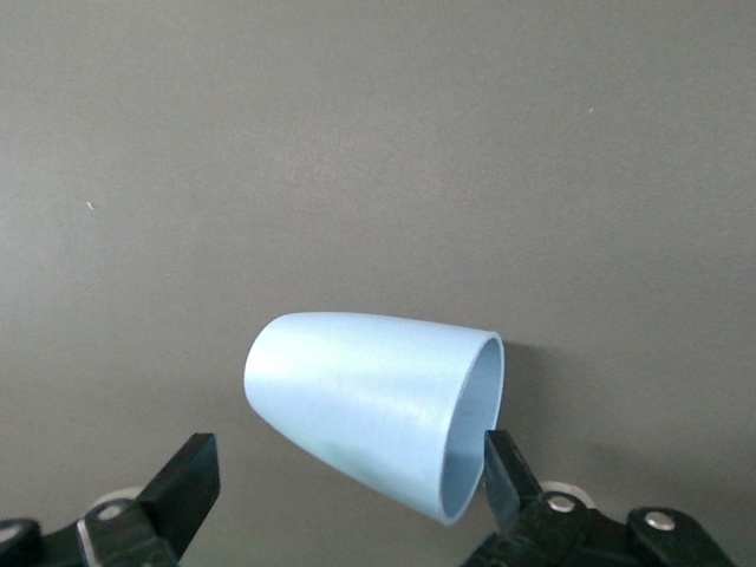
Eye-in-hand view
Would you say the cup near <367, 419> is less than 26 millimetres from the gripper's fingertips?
Yep
